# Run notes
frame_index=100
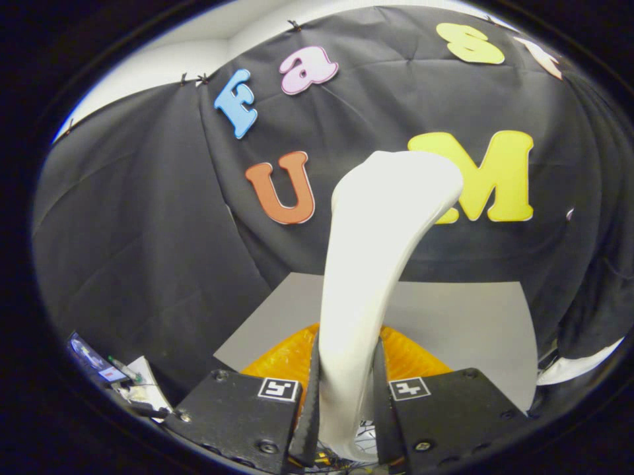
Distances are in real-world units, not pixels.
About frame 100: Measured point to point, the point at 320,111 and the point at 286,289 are 23.8 inches apart.
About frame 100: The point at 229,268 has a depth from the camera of 36.5 inches.
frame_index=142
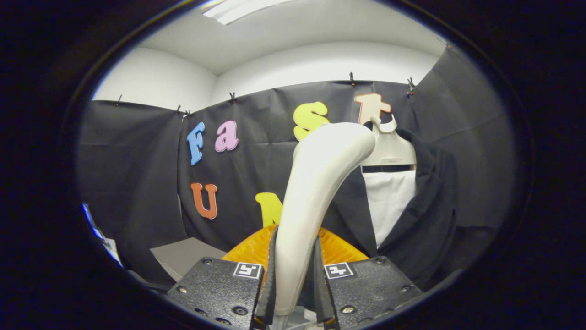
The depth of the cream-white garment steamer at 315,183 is 4.6 inches.
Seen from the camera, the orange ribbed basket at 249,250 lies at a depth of 3.4 inches.
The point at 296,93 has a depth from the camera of 29.8 inches.
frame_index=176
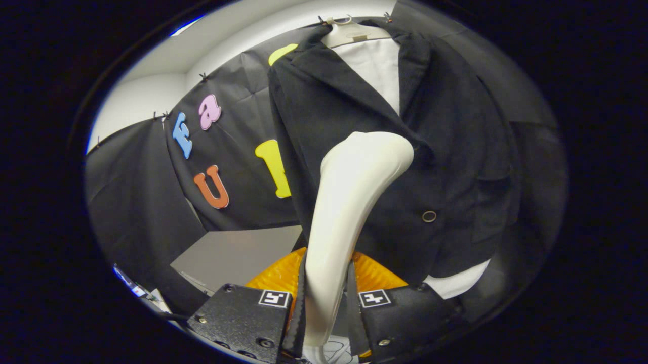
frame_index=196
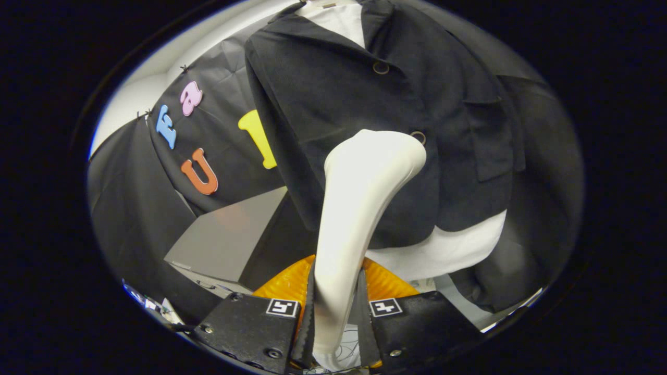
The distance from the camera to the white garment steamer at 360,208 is 4.7 inches.
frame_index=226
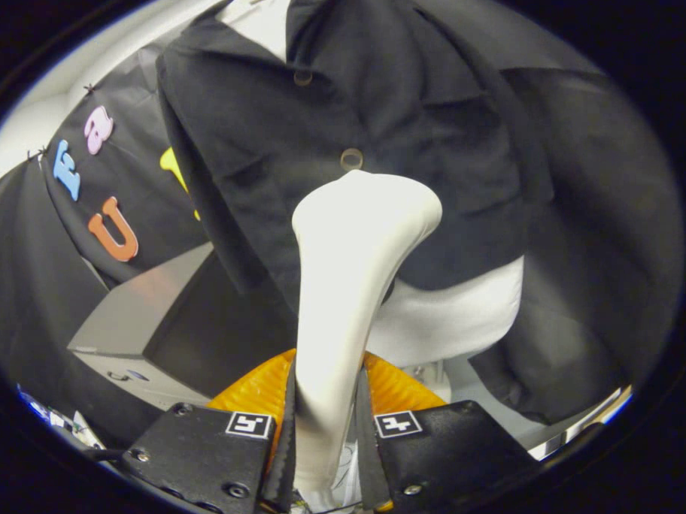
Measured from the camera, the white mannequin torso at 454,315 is 11.7 inches away.
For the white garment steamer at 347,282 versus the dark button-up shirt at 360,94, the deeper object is the dark button-up shirt.
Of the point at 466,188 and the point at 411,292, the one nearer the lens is the point at 466,188.
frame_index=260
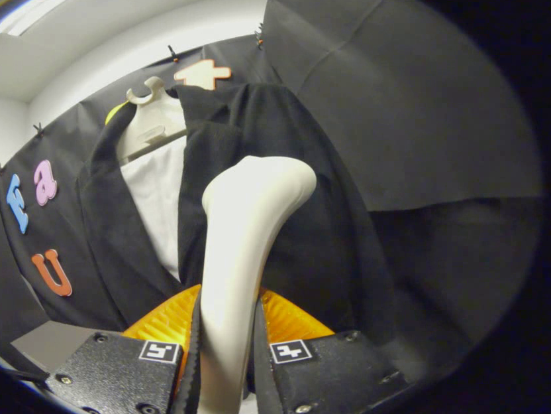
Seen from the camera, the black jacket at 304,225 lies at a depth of 9.0 inches.
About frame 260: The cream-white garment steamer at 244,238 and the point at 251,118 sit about 7.3 inches from each other.
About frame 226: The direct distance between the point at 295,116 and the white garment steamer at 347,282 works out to 8.3 inches.
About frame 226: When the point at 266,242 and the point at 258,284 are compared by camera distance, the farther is the point at 258,284.
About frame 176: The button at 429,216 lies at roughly 8.3 inches from the camera.
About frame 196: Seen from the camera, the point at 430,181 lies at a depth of 8.6 inches.
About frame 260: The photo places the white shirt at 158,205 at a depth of 9.2 inches.
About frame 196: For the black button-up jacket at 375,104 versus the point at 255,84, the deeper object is the point at 255,84.
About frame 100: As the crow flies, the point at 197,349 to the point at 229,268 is 19.5 inches.
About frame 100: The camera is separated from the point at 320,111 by 22.3 inches.
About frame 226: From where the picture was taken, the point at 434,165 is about 8.8 inches away.
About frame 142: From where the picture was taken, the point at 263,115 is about 31.7 inches away.
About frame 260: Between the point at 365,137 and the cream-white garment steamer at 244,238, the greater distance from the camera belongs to the point at 365,137.
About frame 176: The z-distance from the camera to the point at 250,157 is 29.0 inches.
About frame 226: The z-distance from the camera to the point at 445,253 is 10.4 inches.
